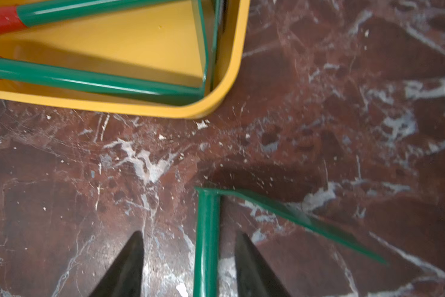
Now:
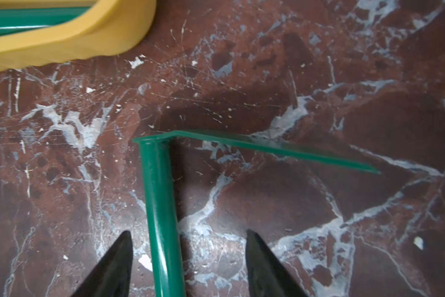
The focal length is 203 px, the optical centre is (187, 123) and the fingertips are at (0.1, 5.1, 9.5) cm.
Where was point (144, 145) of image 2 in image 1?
[204, 194]
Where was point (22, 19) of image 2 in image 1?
[133, 85]
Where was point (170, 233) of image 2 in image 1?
[211, 271]
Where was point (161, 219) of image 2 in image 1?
[207, 258]
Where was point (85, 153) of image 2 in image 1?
[148, 185]
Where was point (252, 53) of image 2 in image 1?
[295, 139]
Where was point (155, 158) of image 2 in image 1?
[210, 207]
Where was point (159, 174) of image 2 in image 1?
[211, 220]
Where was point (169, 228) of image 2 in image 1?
[212, 267]
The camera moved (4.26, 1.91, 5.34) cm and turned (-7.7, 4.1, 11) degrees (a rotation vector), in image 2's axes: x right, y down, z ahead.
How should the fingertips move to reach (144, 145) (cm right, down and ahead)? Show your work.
Same point in image 1: (204, 194)
Lens distortion: small
With the camera's turn undone = (204, 194) rotated by (7.7, -4.1, -11) degrees = (199, 161)
Disparity in x = 199 - 144 = 55 px
Pixels from centre = 199 - 187 = 12 px
Depth = (focal length * move right - pixels from centre * move ahead) / disparity = (203 * 4.26 - 12 * 5.34) / 55 = (864.78 - 64.08) / 55 = 800.7 / 55 = 14.6 cm
Right of the camera: about -3.1 cm
Down from the camera: about 1.4 cm
From the fingertips = (right, down, depth) - fingertips = (-3.1, 1.4, 14.6) - (0.1, 5.1, 9.5) = (-3.2, -3.7, 5.1) cm
Would the fingertips close on that exact spot? no
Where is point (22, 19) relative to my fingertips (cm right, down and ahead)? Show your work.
Same point in image 1: (133, 85)
Lens distortion: small
With the camera's turn undone = (133, 85) rotated by (7.7, -4.1, -11) degrees = (106, 68)
Disparity in x = 106 - 22 = 84 px
Pixels from centre = 106 - 187 = -81 px
Depth = (focal length * move right - pixels from centre * move ahead) / disparity = (203 * 4.26 - (-81) * 5.34) / 84 = (864.78 - (-432.54)) / 84 = 1297.32 / 84 = 15.4 cm
Right of the camera: about -12.5 cm
Down from the camera: about -7.4 cm
From the fingertips = (right, down, depth) - fingertips = (-12.5, -7.4, 15.4) - (0.1, 5.1, 9.5) = (-12.6, -12.5, 5.9) cm
Would the fingertips close on that exact spot? no
